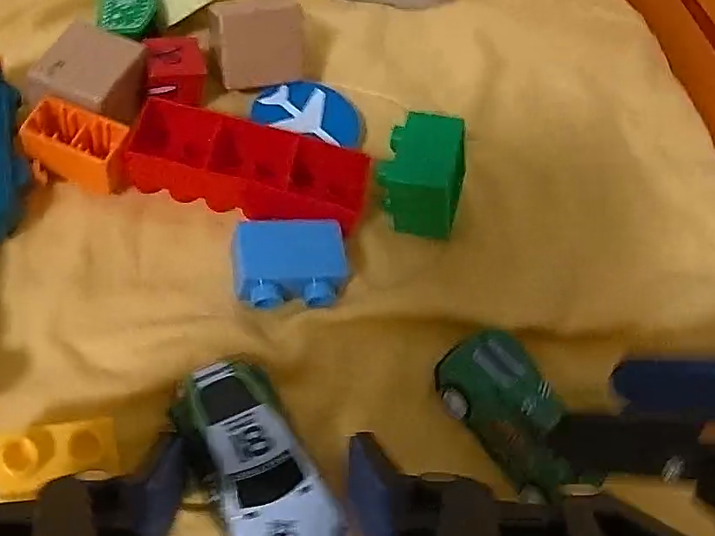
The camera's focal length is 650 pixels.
quick one: does the blue brick at (x=288, y=259) move right or left to get to the orange box at (x=690, y=9)?
=> right
If the robot picked up the green brick at (x=426, y=173), which horizontal direction would it need to carry it to reach the blue brick at (x=288, y=259)?
=> left
With the long red brick at (x=249, y=160) as the goal, is the required motion of the green brick at (x=426, y=173) to the left or to the right in the image?
=> left
The orange box at (x=690, y=9) is fixed in place. Closer to the camera or farther from it: which way does the long red brick at (x=249, y=160) have to go to reach it?
=> farther
To reach the orange box at (x=690, y=9), which is stationary, would the blue brick at (x=288, y=259) move closer to the camera or farther from the camera?
=> farther
relative to the camera, is the orange box at (x=690, y=9) farther or closer than the green brick at (x=426, y=173)?
=> farther
